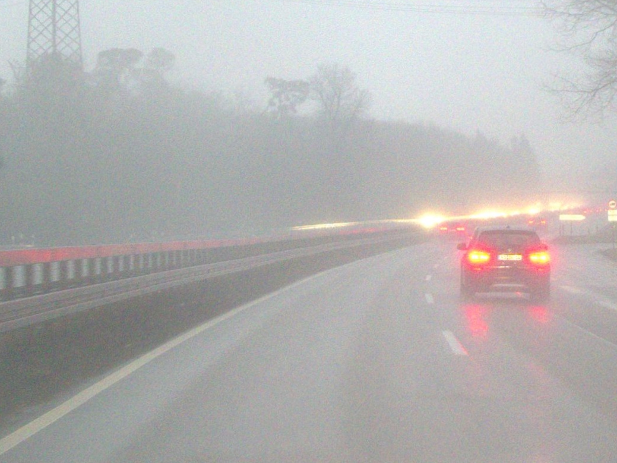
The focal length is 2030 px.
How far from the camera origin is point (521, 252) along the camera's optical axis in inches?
1679

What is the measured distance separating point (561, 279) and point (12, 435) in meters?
28.4

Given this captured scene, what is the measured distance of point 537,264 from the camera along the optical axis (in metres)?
42.7

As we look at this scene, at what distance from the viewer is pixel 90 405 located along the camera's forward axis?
17.4m

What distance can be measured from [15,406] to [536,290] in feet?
87.8

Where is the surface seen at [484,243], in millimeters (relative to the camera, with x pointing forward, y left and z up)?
(42814, -3712, -256)

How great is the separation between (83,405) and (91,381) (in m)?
2.01

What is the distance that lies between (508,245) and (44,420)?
2778cm

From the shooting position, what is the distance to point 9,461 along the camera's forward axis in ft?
43.7

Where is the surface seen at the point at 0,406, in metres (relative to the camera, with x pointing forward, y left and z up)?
(16.64, 2.51, -1.42)

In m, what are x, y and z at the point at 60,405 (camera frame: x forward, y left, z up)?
(17.49, 2.12, -1.48)

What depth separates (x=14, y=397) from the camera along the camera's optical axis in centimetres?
1717

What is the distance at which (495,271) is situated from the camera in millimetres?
42615

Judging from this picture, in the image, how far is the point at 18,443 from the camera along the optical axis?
558 inches

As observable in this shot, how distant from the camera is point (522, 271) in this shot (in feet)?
140

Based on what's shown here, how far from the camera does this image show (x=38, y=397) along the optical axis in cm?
1748
